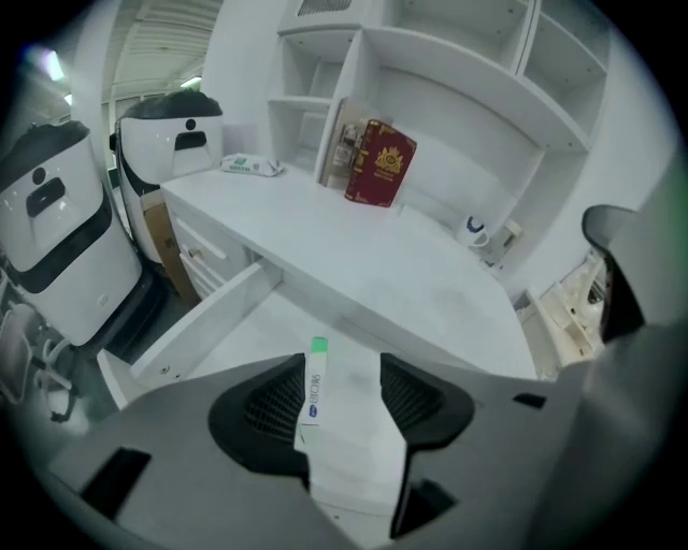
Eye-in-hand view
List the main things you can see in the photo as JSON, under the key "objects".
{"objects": ["desk", "open drawer", "book", "mug", "shelves", "soft packet", "slim box", "robots", "gripper"]}
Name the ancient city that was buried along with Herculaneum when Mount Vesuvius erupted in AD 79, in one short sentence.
The city was Pompeii.
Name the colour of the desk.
White
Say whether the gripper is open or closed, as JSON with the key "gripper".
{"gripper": "open"}
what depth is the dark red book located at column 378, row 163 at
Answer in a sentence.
The scene depth at the dark red book located at column 378, row 163 is 0.390 m.
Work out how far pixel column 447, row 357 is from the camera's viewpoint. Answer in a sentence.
Pixel column 447, row 357 lies at roughly 0.173 m from the camera.
